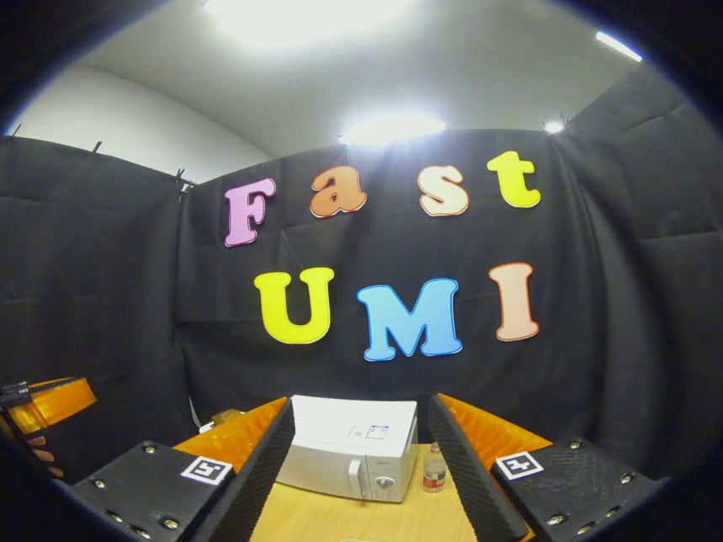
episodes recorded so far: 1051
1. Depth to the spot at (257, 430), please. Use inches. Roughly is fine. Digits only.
4
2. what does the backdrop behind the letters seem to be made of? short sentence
It looks like black fabric.
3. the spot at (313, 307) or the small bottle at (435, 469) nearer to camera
small bottle at (435, 469)
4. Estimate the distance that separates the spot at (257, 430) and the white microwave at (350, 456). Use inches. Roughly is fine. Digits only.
20
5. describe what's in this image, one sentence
A wide-angle gripper view shows a white microwave and a small bottle on a light wooden table, with black curtains behind carrying colourful letters that spell "Fast UMI".
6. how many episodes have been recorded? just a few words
1051 episodes
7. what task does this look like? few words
Unclear, maybe approaching the microwave
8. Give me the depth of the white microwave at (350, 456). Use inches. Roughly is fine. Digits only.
17
